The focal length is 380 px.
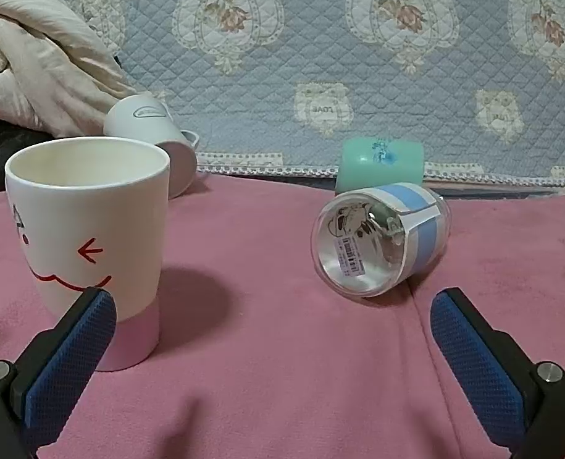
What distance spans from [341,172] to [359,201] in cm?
12.8

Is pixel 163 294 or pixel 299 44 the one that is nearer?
pixel 163 294

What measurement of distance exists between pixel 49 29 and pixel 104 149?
0.346 metres

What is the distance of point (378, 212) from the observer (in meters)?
0.260

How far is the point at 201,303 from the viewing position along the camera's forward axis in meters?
0.242

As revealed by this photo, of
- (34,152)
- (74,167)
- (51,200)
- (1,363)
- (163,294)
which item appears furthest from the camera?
(163,294)

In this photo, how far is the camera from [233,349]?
0.209m

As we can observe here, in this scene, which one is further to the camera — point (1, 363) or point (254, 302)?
point (254, 302)

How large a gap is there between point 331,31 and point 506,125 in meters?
0.322

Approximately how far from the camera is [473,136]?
521mm

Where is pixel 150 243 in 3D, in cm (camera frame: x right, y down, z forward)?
(-5.8, 0.7, 15.9)

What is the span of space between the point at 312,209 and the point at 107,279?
0.926 feet

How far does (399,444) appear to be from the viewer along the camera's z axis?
16.0cm

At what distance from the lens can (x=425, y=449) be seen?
15.7cm

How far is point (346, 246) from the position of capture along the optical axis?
265mm

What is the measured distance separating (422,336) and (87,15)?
29.10 inches

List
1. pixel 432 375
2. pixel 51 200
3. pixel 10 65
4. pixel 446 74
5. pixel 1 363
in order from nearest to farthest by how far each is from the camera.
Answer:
pixel 1 363 < pixel 51 200 < pixel 432 375 < pixel 10 65 < pixel 446 74

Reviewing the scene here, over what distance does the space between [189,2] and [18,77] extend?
329mm

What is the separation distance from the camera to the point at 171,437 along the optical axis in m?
0.150

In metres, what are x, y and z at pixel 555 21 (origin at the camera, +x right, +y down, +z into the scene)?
(0.504, -0.354, 0.476)

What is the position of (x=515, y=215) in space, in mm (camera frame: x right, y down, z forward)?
(280, -9, 396)

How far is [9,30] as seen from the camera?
331 mm

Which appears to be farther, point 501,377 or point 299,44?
point 299,44
